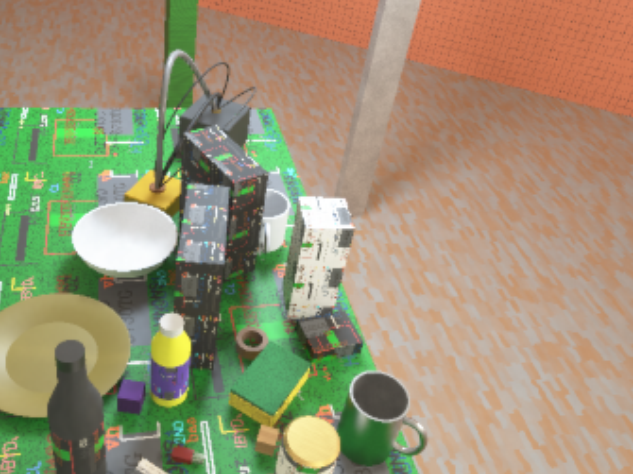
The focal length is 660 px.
The scene depth at the plate at pixel (29, 342) is 93.1 centimeters.
Measured point to point, the bottle at pixel (171, 361) and the plate at pixel (29, 342) are 24.8 centimeters apart.
The estimated distance from the box at pixel (201, 269) to the sponge at pixel (269, 384) is 20.1 centimeters.
